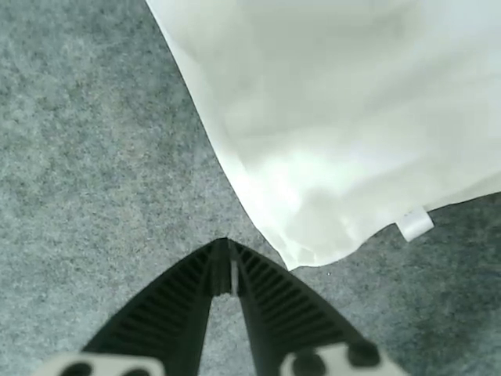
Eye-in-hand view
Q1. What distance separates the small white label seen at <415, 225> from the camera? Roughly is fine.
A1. 7 in.

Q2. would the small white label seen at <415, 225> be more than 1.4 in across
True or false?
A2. False.

